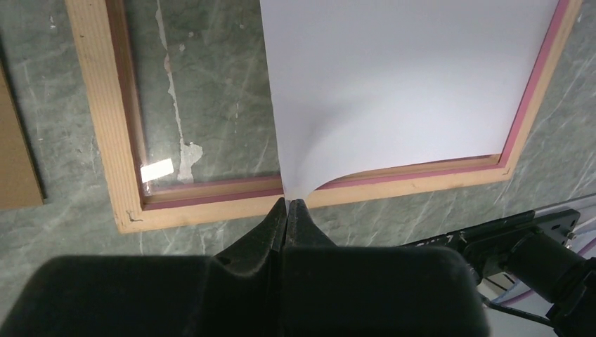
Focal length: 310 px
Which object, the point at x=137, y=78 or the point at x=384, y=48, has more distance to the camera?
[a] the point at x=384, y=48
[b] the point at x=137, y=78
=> [a] the point at x=384, y=48
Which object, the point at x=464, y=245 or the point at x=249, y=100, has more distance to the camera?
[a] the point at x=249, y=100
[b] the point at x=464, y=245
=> [b] the point at x=464, y=245
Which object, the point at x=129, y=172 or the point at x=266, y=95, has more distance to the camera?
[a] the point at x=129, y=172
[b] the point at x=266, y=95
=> [b] the point at x=266, y=95
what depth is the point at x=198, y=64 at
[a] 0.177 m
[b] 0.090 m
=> [a] 0.177 m
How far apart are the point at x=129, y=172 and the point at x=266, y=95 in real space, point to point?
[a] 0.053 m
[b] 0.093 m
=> [b] 0.093 m
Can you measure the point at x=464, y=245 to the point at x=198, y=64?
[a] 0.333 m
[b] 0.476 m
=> [a] 0.333 m
